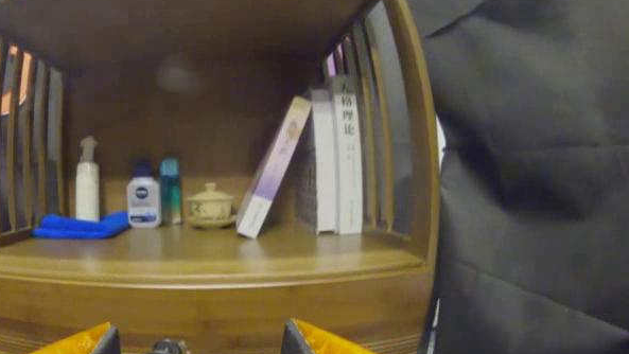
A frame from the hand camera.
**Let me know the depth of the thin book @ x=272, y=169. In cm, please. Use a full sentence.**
From the viewpoint of this photo, the thin book @ x=272, y=169 is 48.4 cm away.

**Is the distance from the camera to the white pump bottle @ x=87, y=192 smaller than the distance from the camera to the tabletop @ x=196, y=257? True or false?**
False

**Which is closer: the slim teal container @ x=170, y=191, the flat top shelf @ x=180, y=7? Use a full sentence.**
Comparing how far the slim teal container @ x=170, y=191 and the flat top shelf @ x=180, y=7 are from the camera, the nearer is the flat top shelf.

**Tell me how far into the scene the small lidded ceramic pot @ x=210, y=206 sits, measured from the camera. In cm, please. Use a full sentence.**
The small lidded ceramic pot @ x=210, y=206 appears at a camera distance of 54.4 cm.

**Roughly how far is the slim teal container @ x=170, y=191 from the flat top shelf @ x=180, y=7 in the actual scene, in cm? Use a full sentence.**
distance from the slim teal container @ x=170, y=191 to the flat top shelf @ x=180, y=7 is roughly 36.6 cm

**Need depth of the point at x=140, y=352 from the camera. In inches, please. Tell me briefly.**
The point at x=140, y=352 is at a depth of 10.0 in.

